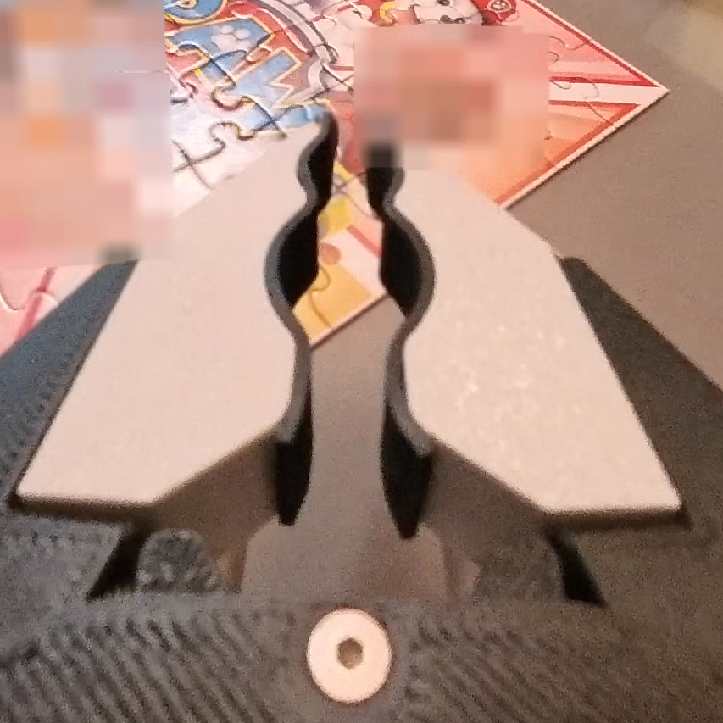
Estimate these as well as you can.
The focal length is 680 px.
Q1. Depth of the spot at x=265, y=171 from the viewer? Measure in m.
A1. ~0.108 m

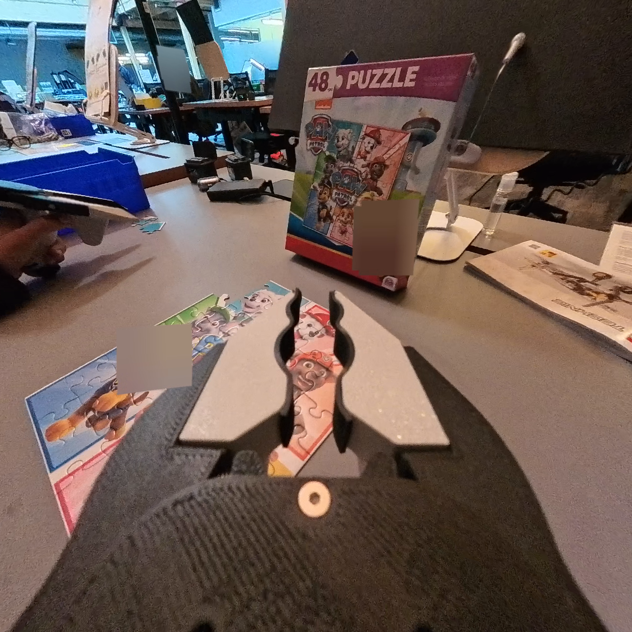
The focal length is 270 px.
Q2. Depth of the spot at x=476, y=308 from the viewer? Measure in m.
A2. ~0.298 m

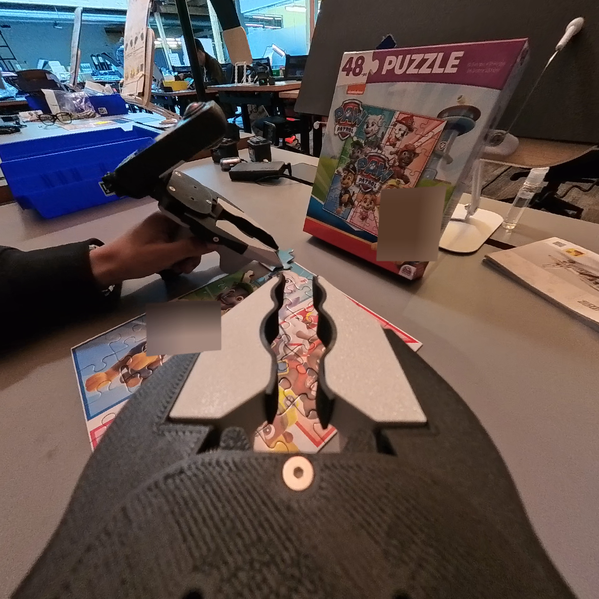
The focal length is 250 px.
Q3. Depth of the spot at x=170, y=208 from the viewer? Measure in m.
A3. ~0.245 m

